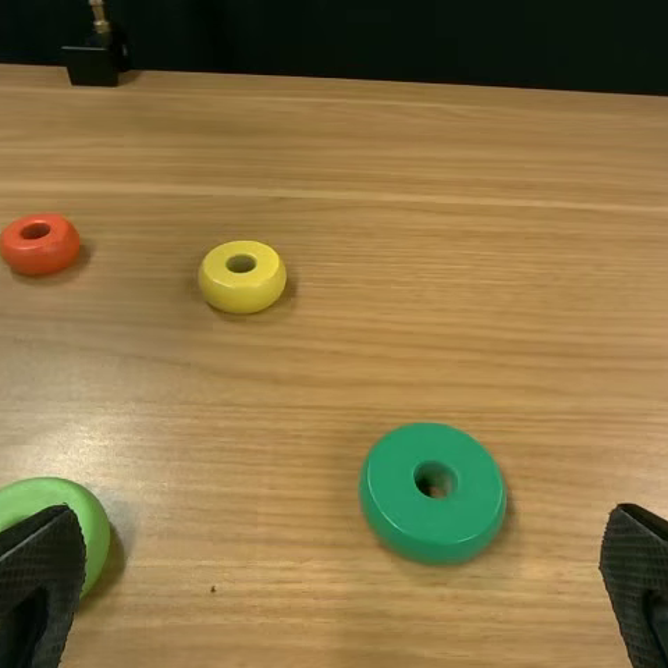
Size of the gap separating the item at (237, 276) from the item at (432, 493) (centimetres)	11.0
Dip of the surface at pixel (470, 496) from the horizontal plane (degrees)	1
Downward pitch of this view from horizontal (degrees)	45
